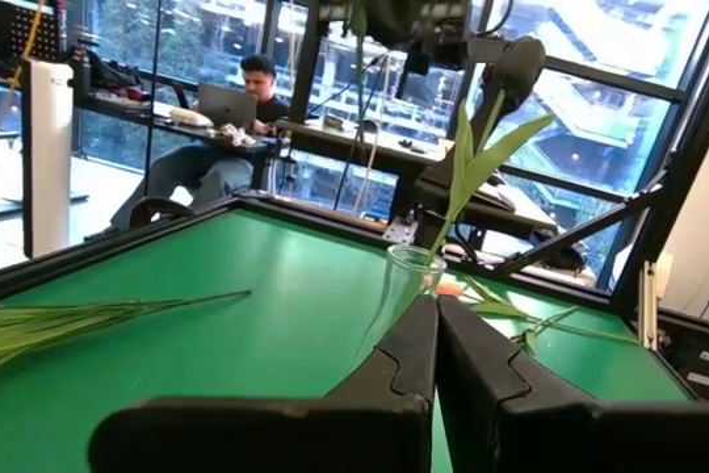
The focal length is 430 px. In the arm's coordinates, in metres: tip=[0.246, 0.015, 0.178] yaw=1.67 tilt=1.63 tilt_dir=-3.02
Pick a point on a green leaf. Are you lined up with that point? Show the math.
Green leaf: at (487, 162)
Spot straight below the gripper: below the image
Error right in the image ≈ 0.048 m
Error up in the image ≈ 0.213 m
Image right, in the arm's axes = (cos(yaw), sin(yaw)) = (cos(1.67), sin(1.67)) = (-0.099, 0.995)
Image up, in the arm's axes = (-sin(yaw), cos(yaw)) = (-0.995, -0.099)
Move = error right * image right + error up * image up = 0.048 * (-0.099, 0.995) + 0.213 * (-0.995, -0.099) = (-0.217, 0.027) m
Goal = tip + move = (0.246, 0.015) + (-0.217, 0.027) = (0.029, 0.042) m
Length of the move = sqrt((-0.217)^2 + 0.027^2) = 0.219 m
Lined up (within 0.02 m)? 0.219 >= 0.02, so no
